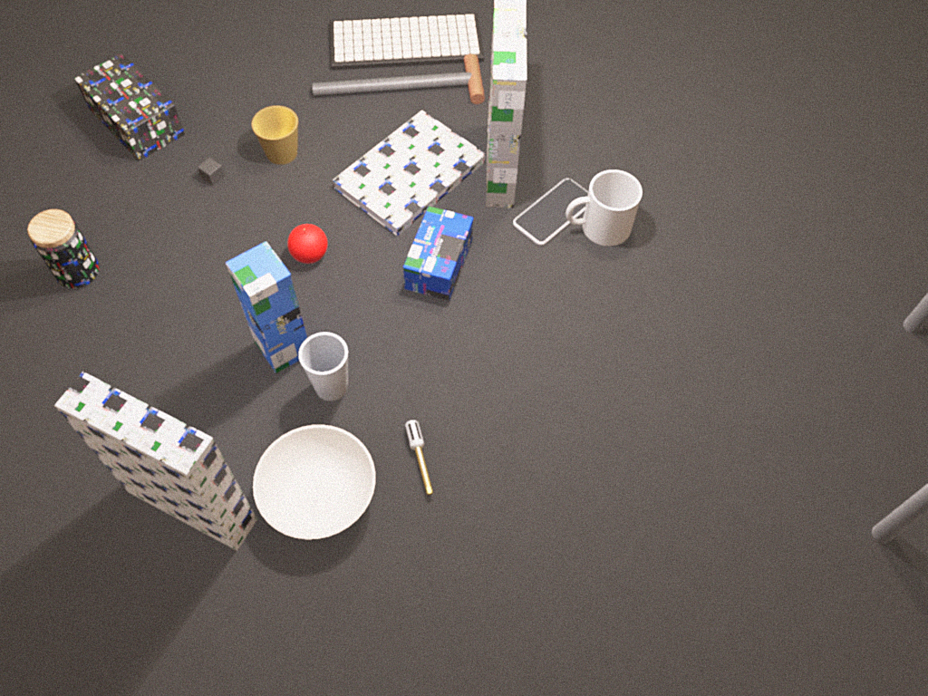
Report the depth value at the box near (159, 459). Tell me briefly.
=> Looks like 1.03 m.
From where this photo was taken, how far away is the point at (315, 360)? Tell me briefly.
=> 1.36 m, roughly.
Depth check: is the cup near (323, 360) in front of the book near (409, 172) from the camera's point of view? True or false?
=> true
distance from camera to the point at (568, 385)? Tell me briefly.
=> It's roughly 1.41 m from the lens.
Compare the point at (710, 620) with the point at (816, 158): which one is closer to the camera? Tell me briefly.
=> It looks like the point at (710, 620) is nearer.
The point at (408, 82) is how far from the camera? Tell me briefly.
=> Looks like 1.71 m.
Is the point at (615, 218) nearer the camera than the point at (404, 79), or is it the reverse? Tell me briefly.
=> That's the point at (615, 218).
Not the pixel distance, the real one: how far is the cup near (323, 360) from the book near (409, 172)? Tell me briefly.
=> Around 0.42 m, point to point.
